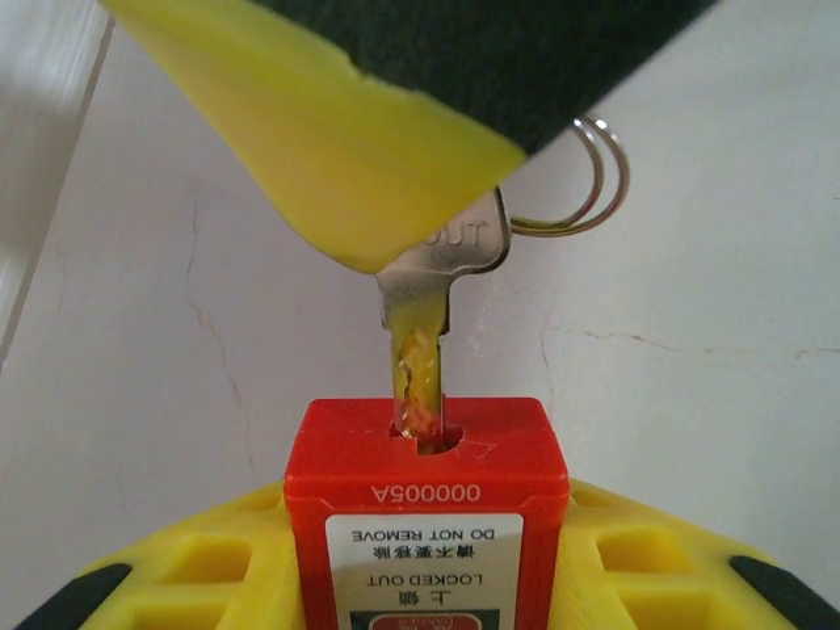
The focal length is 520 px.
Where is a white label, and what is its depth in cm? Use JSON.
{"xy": [424, 571], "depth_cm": 7.0}
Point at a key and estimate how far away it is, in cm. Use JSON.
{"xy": [474, 243], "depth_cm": 6.4}
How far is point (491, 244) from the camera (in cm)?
6.4
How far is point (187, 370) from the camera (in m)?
0.32
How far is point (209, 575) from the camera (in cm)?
7.2
